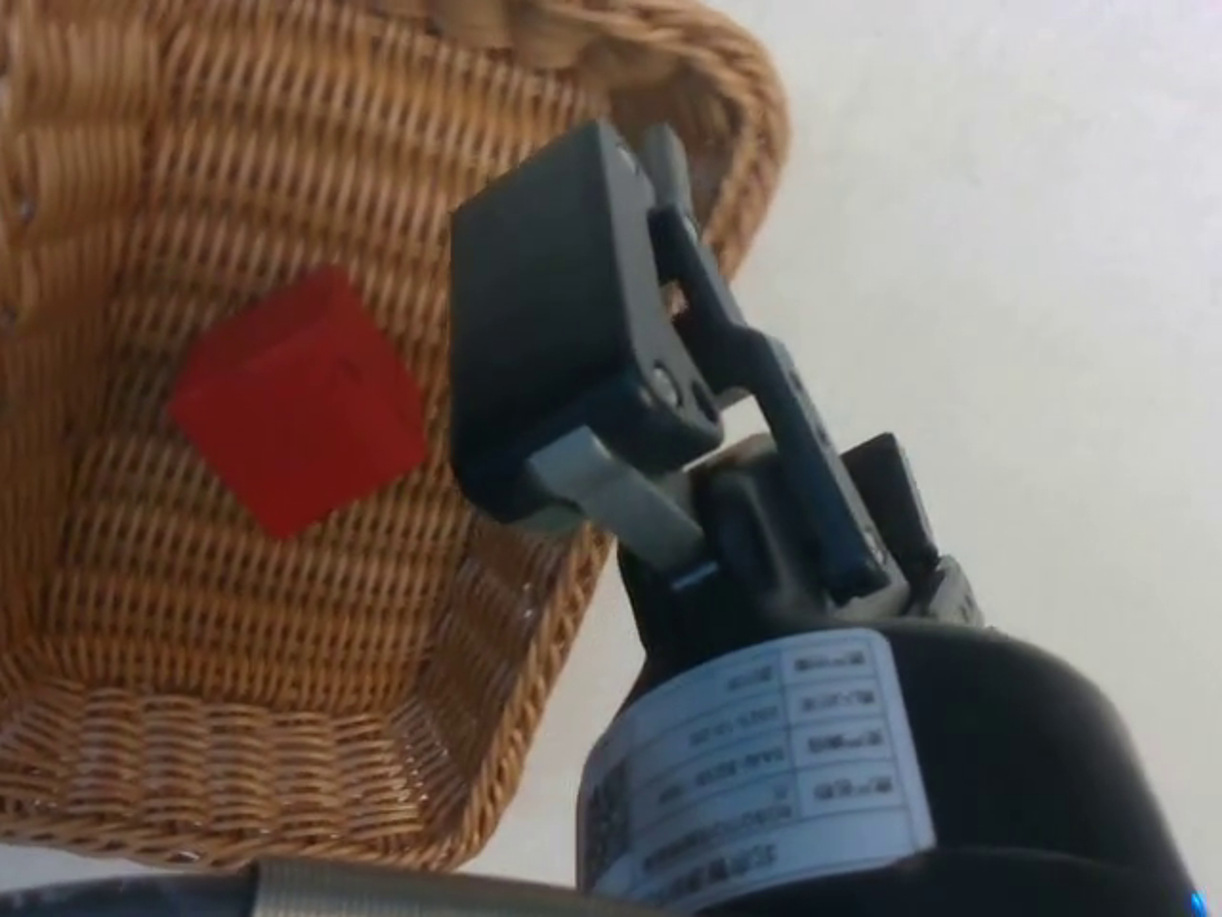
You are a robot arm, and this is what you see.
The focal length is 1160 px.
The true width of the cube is 7 cm.
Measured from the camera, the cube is 32 cm away.
